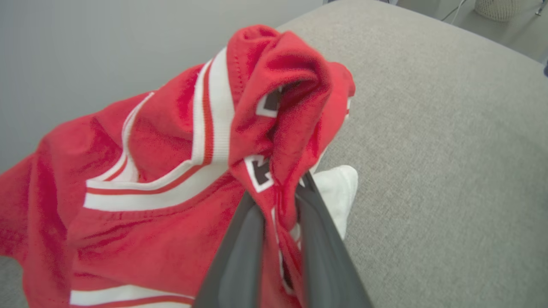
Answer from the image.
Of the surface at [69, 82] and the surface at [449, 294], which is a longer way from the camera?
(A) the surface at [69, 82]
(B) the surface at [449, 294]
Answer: A
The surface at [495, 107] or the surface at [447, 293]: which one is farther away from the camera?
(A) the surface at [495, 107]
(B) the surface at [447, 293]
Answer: A
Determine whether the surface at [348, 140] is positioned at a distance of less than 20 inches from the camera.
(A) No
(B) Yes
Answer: B
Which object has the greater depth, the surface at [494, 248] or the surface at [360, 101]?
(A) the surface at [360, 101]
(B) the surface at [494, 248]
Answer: A
